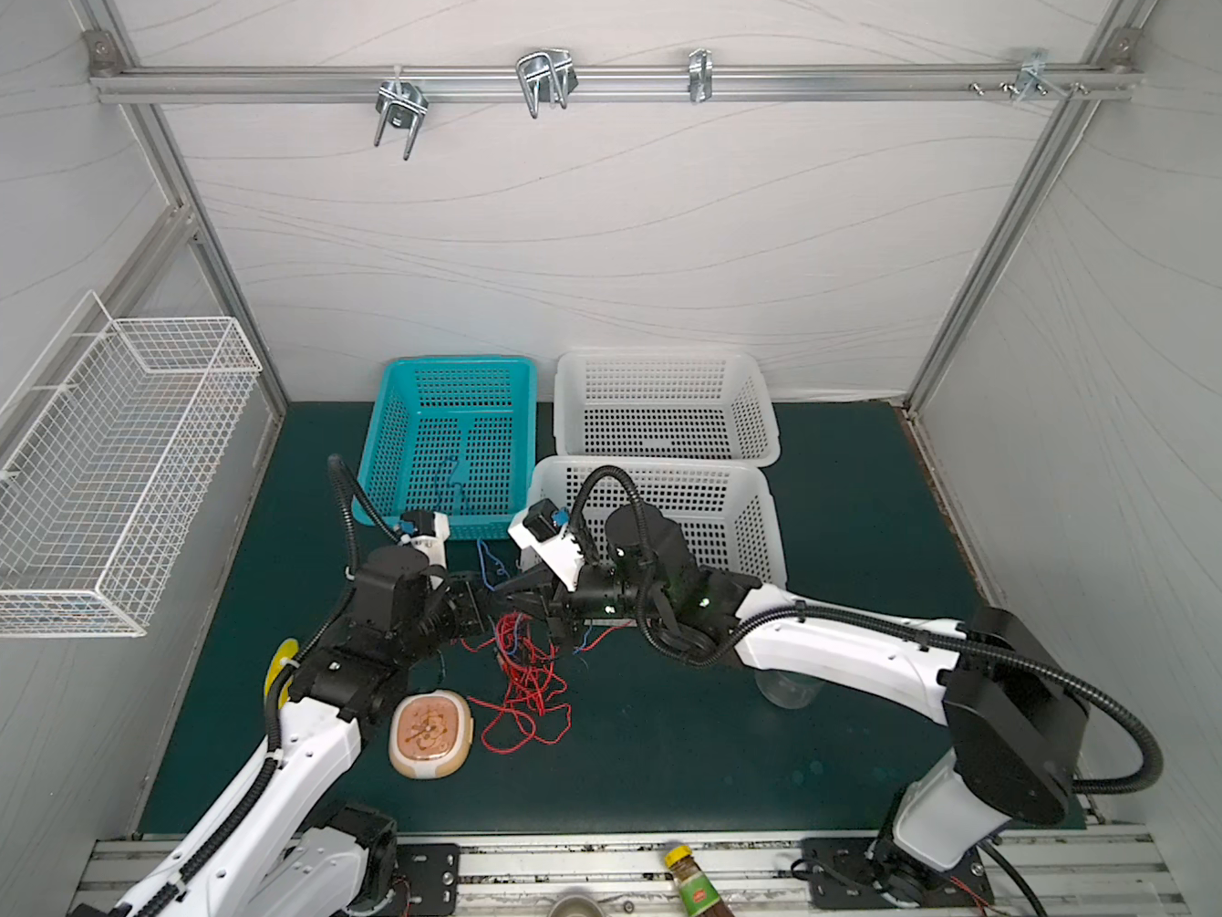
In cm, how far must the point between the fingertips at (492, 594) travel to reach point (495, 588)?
1.3
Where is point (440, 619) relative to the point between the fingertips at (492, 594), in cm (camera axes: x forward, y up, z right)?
-4.9, -1.6, -4.9
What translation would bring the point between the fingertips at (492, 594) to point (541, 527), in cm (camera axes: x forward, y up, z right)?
-8.5, 8.2, 5.8
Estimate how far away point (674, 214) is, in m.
0.970
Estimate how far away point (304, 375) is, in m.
1.207
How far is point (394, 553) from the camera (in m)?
0.641
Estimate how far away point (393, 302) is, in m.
1.105
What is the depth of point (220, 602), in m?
0.979
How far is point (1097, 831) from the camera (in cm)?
80.8
